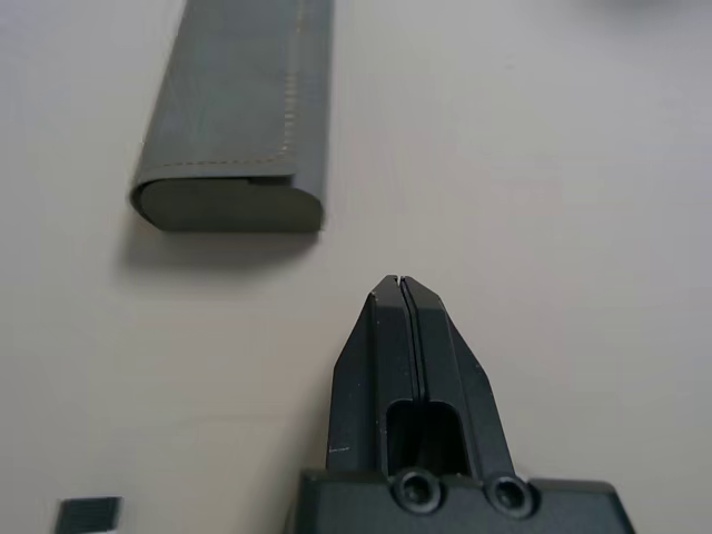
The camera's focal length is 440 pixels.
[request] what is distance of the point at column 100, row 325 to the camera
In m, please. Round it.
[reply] 0.14m from the camera.
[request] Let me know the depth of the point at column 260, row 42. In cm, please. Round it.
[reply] Looks like 16cm.
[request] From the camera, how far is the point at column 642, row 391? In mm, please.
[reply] It's roughly 132mm from the lens.
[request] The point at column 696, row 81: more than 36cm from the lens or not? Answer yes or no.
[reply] No
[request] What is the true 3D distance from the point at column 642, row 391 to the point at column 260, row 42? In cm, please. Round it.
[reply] About 17cm, straight-line.
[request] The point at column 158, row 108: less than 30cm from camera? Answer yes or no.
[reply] Yes
